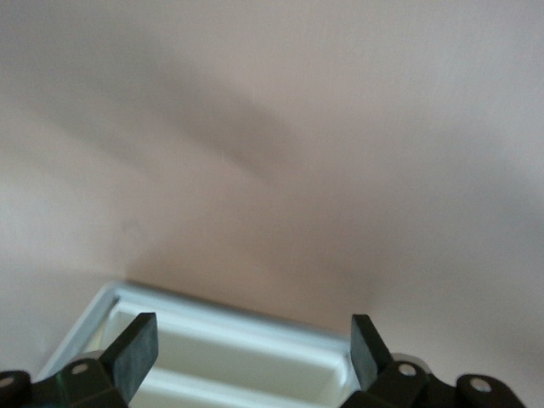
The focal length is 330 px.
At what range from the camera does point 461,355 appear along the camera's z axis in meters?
0.36

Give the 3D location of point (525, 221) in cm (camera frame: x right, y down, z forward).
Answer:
(20.6, 1.1, 26.8)

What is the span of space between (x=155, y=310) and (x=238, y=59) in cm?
26.1

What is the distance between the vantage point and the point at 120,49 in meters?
0.23

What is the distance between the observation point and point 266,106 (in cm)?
24.3

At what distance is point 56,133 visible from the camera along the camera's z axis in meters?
0.27

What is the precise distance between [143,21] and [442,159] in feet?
0.78

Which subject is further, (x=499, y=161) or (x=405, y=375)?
(x=499, y=161)

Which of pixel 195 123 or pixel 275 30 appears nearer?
pixel 275 30

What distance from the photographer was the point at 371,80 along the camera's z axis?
0.23m

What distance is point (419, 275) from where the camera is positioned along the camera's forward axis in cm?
31.1

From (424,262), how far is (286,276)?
13.1 centimetres

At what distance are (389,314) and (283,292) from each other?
114 millimetres

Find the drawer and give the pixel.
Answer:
[230,365]

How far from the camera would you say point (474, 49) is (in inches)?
8.24

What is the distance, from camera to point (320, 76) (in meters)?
0.23

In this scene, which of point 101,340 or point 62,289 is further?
point 62,289

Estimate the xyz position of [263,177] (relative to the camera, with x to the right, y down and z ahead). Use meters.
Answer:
(-0.009, -0.025, 0.274)
